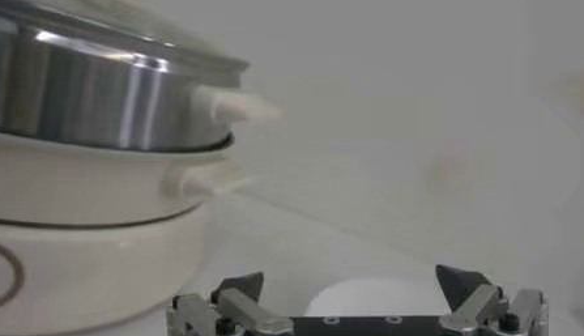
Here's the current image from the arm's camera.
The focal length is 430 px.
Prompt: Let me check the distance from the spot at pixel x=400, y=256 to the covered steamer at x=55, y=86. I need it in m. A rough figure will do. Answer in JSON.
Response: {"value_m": 0.52}

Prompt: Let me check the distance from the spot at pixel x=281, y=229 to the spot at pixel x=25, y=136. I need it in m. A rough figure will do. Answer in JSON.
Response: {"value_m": 0.41}

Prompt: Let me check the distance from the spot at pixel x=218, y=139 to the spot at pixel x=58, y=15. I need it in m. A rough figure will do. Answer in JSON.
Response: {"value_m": 0.14}

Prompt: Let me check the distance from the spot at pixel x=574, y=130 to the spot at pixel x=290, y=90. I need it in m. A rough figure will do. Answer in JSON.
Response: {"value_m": 0.42}

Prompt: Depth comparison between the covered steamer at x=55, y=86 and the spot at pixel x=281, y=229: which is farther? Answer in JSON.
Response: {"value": "spot at pixel x=281, y=229"}

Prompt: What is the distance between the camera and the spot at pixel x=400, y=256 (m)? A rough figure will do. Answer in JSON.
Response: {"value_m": 0.65}

